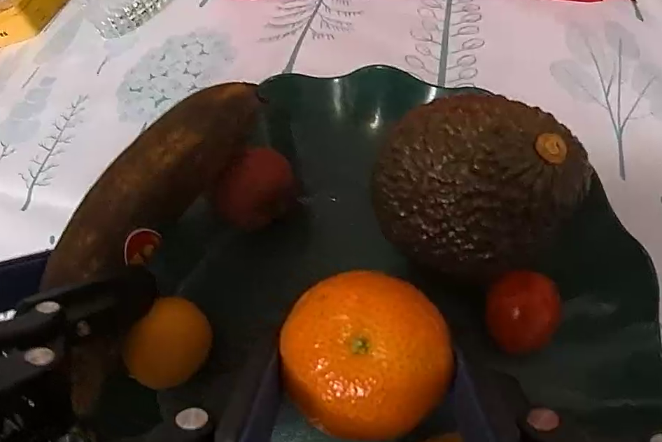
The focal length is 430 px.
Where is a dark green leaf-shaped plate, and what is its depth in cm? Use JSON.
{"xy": [334, 136], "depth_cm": 18.1}
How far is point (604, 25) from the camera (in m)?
0.21
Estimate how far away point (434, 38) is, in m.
0.22
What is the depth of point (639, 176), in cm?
16.9
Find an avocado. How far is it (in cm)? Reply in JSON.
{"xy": [475, 178], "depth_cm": 10.8}
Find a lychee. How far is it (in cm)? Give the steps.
Position in the image: (254, 185)
Edge pixels: (231, 223), (286, 160)
Size in the image = √((286 - 231)² + (223 - 160)²) = 84 px
Physical size ≈ 3.3 cm
Depth = focal length · physical size / size in the image = 430 · 3.3 / 84 = 16.9 cm
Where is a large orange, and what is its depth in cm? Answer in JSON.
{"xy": [363, 353], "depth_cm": 9.5}
